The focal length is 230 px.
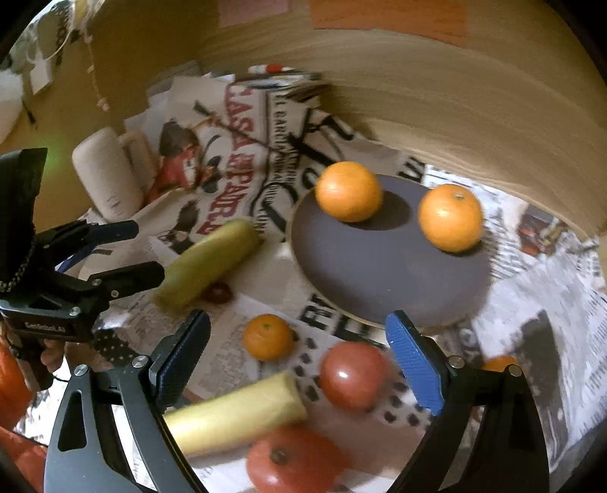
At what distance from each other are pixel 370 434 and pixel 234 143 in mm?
336

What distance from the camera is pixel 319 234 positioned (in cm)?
21.6

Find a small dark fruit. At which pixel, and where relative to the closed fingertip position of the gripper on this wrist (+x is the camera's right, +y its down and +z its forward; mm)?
(217,292), offset (-67, -3, 55)

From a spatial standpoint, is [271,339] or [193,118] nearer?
[271,339]

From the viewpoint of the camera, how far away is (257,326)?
0.485 ft

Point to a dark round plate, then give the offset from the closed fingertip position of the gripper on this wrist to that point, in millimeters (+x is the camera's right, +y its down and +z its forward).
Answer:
(379, 273), offset (68, -18, 60)

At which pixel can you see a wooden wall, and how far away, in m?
[436,102], 0.213 m

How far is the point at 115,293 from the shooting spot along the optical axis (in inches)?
4.18

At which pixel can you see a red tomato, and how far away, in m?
[352,375], 0.110 m

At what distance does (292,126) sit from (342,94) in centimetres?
11.1

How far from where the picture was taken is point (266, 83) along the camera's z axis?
22.7 cm

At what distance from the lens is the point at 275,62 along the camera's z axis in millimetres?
279

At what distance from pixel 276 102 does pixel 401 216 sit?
186 mm

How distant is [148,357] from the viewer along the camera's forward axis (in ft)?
0.221

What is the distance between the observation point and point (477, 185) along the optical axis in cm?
24.5

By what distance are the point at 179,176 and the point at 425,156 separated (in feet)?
1.167

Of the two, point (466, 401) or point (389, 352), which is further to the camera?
point (389, 352)

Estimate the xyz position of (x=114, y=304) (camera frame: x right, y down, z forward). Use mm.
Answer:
(-182, 53, 177)

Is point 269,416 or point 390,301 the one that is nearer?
point 269,416

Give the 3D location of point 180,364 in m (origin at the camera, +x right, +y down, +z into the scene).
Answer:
(-0.044, 0.042, 0.072)

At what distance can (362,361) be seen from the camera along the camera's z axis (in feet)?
0.370
